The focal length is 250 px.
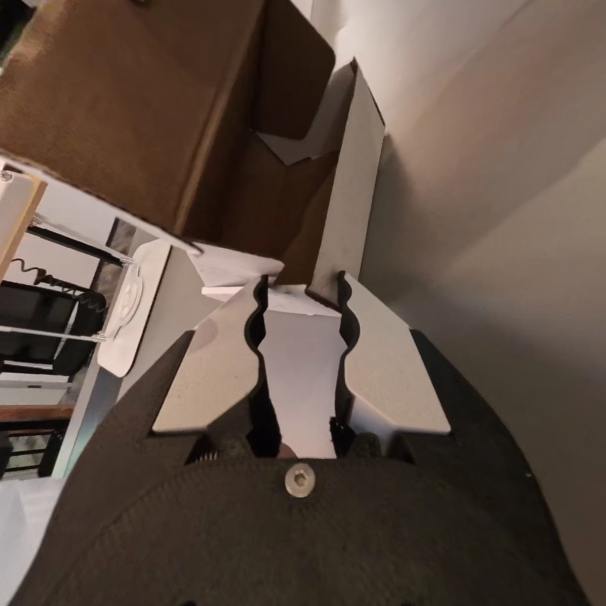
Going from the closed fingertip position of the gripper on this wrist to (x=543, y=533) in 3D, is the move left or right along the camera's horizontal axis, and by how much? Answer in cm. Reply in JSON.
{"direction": "right", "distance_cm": 4.3}

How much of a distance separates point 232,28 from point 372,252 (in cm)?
13.1

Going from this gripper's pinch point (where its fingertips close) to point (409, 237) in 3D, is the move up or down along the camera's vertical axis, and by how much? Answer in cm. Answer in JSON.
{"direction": "up", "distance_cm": 2.6}

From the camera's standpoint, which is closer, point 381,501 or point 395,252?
point 381,501

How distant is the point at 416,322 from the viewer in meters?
0.145

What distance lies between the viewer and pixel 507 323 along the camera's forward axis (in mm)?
120

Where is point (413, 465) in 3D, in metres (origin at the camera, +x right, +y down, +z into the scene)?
(0.022, 0.033, 0.051)

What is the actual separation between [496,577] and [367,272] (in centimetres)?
15.0

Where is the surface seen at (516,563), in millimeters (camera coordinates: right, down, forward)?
(33, 41, 40)

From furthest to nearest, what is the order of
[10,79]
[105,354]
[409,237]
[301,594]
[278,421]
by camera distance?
[105,354], [278,421], [409,237], [10,79], [301,594]

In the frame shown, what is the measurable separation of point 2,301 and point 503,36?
92.61 inches

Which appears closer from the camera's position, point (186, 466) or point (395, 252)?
point (186, 466)

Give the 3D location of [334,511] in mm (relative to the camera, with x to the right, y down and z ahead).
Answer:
(6, 37, 45)

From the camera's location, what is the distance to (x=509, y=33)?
160 mm

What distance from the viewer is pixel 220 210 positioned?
0.159 meters

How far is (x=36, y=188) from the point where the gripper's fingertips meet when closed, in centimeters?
38.0

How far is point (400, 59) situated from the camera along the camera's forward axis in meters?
0.213

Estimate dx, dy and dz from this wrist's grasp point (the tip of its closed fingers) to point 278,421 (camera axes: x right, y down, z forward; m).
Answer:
(-0.018, 0.101, 0.032)

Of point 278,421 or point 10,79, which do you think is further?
point 278,421

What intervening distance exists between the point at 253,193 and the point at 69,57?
0.437 feet

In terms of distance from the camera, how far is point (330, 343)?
0.175 meters

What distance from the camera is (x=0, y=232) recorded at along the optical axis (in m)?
0.285

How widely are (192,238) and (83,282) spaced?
4.811 meters

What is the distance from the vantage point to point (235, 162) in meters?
0.176

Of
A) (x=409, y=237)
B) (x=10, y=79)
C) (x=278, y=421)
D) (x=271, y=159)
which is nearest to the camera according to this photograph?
(x=10, y=79)

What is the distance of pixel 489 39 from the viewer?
0.549 ft

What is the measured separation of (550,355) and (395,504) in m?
0.109
